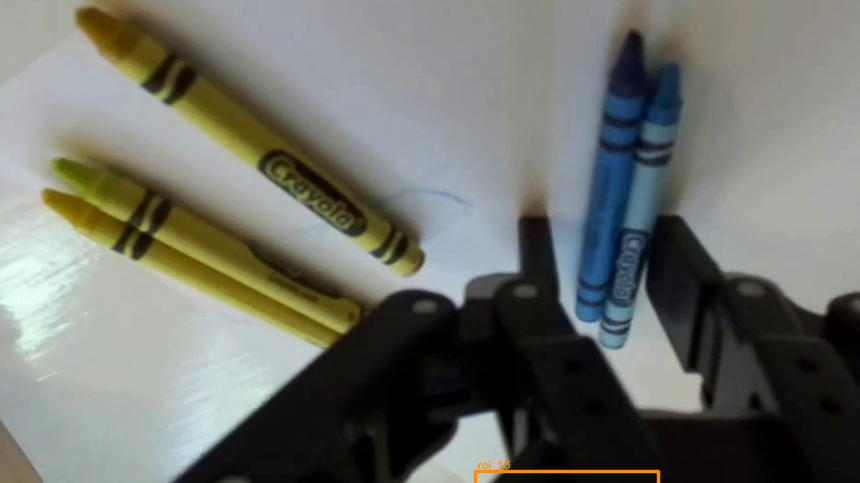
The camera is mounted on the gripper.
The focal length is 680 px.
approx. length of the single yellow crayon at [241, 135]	0.09 m
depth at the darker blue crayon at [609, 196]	0.15 m
